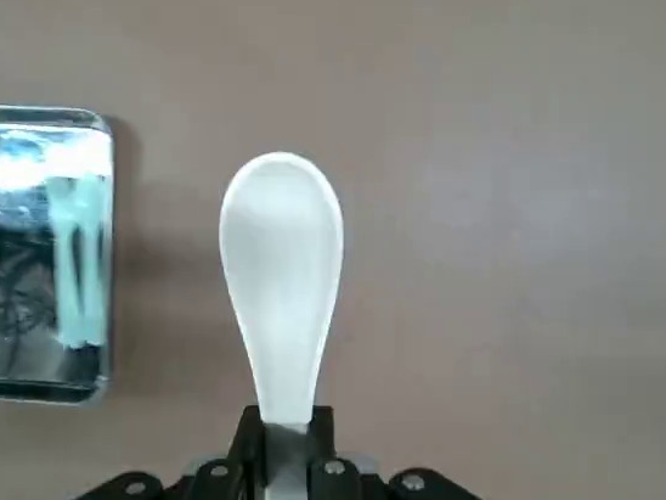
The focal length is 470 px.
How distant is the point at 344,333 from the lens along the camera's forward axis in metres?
0.424

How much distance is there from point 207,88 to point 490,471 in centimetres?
42.9

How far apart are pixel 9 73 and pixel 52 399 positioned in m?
0.306

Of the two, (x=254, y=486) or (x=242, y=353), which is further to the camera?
(x=242, y=353)

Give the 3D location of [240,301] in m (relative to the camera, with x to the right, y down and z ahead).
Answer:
(-0.028, 0.016, 0.143)

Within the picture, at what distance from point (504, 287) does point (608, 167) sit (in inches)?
5.31

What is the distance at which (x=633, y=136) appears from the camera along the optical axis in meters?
0.410

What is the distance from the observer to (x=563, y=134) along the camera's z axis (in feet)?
1.350

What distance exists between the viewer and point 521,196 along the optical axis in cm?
41.4

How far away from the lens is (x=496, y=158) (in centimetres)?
41.4

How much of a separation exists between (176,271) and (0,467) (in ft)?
0.866

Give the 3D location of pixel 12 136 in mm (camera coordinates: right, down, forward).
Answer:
(-295, -104, 423)

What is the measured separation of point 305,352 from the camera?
143 mm

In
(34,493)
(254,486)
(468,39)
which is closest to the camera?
(254,486)

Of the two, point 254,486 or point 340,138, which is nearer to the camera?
point 254,486

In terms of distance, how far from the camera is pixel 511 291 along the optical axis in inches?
16.44

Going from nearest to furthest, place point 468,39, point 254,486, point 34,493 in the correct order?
point 254,486, point 468,39, point 34,493

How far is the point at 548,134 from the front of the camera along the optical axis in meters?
0.412

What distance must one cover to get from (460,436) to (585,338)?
0.140 metres

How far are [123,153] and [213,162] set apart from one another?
84 mm

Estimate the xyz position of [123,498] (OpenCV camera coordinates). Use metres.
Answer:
(-0.044, 0.052, 0.096)

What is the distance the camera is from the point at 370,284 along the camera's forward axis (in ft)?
1.382
